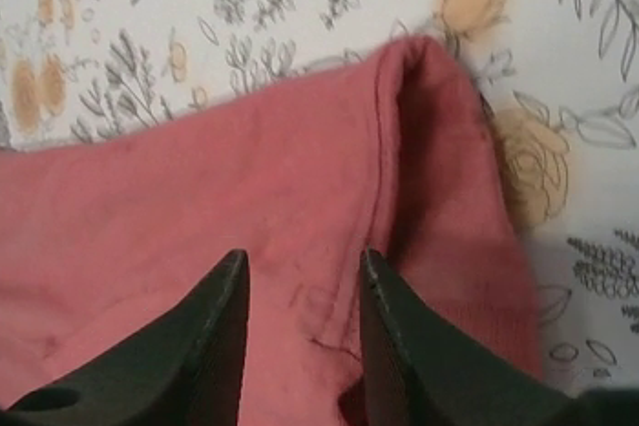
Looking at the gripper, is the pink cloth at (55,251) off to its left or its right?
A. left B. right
A
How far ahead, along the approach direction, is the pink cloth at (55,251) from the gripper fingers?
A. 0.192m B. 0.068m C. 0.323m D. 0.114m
D
